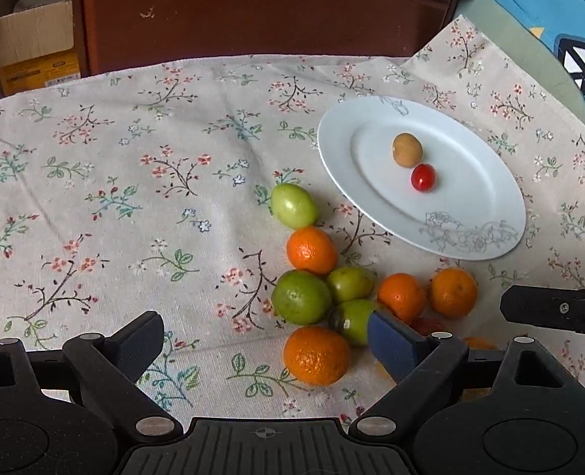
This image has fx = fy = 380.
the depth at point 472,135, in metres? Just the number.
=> 0.363
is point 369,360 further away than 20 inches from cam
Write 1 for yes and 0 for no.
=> 0
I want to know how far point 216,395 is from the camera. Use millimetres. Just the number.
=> 177
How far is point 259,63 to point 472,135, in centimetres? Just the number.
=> 24.4
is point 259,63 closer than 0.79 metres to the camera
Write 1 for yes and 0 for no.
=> 1
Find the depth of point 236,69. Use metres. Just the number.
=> 0.364
